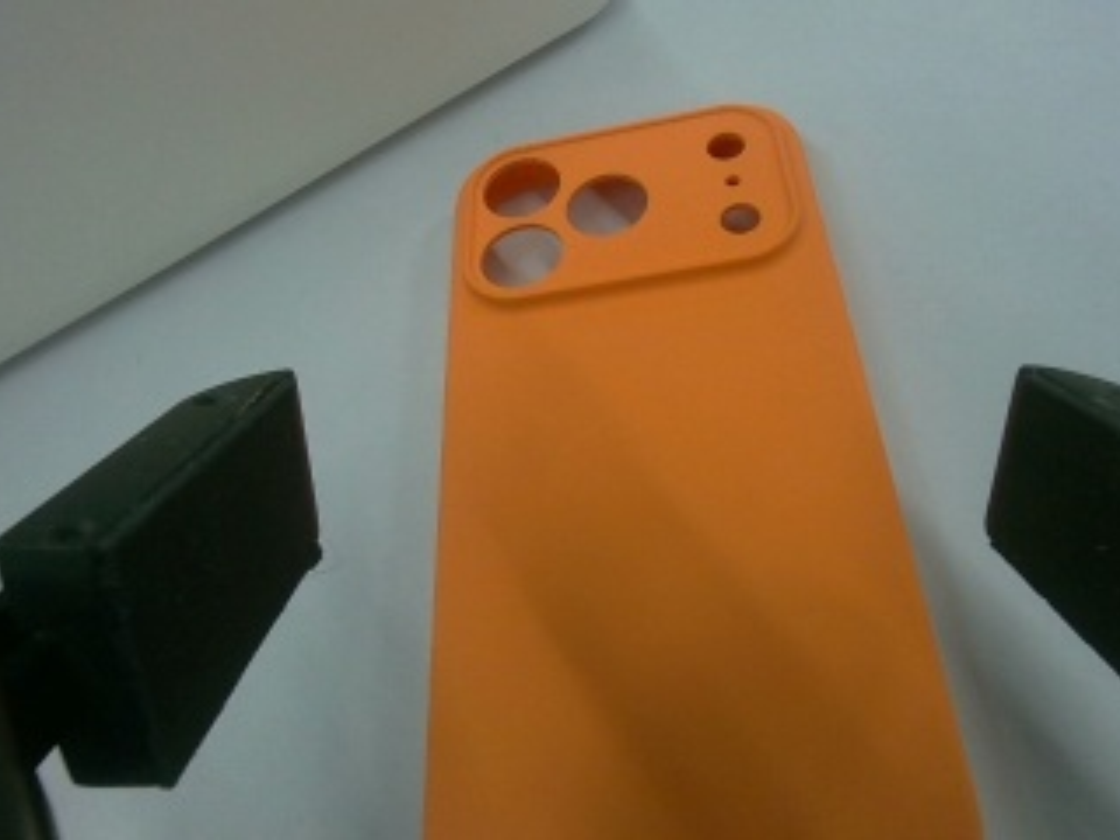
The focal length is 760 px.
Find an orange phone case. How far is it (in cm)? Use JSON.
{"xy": [694, 691], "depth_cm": 11.0}
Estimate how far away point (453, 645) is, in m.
0.12
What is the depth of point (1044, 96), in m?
0.17
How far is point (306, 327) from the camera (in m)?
0.17
